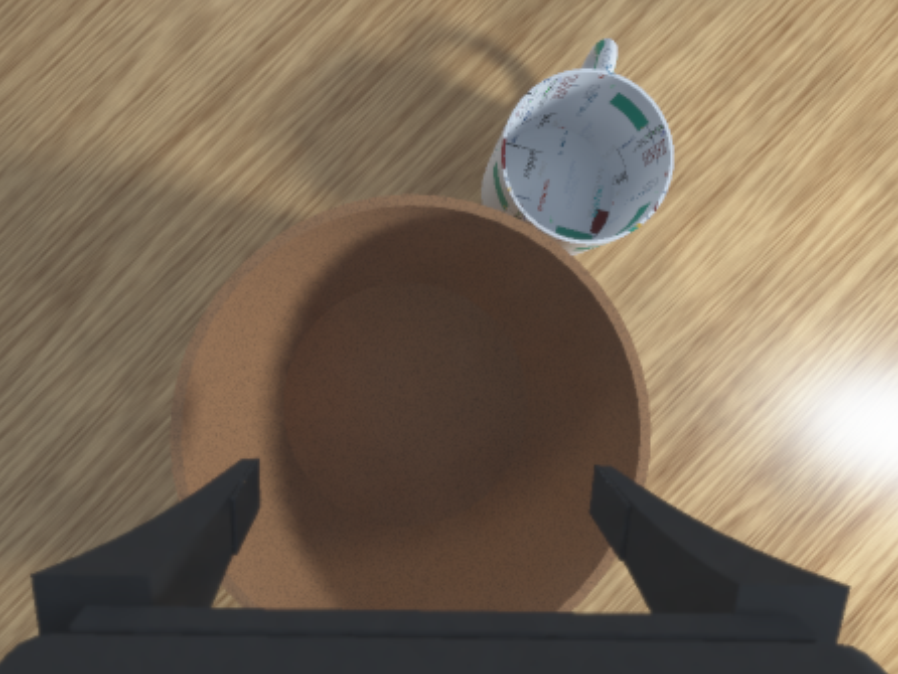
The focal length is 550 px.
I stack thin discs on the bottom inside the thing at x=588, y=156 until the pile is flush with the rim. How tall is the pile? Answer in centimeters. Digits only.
6
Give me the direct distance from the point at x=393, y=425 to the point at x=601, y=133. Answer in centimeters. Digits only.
21
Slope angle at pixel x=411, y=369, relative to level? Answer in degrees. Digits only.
0
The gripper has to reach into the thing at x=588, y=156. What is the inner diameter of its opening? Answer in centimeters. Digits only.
8
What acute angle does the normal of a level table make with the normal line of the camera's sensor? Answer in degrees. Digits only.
6
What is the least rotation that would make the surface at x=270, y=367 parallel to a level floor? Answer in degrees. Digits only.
68
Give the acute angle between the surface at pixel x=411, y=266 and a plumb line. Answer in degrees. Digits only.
22
